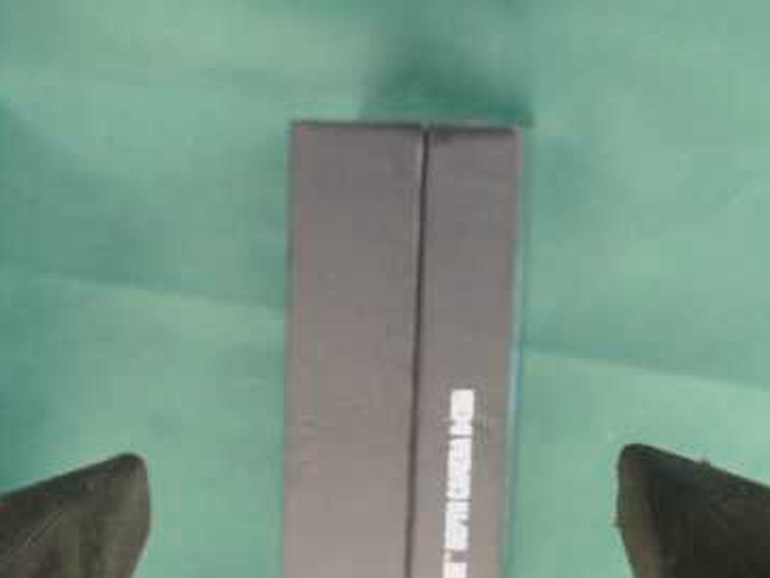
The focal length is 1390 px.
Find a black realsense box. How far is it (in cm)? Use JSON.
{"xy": [402, 271], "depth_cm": 31.1}
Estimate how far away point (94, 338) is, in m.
0.416
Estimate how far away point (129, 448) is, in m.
0.422
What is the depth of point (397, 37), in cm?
38.6
